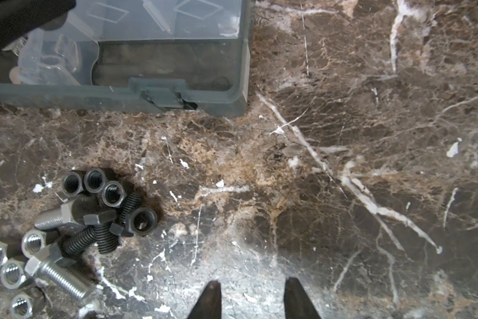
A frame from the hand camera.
Suppose the picture is rotated 270 degrees counterclockwise. Is the hex nut at (x=27, y=304) then in the top or bottom half?

top

Would a rule saying the gripper must be to the right of the round silver nut at (x=14, y=278), in the camera's view, be satisfied?

yes

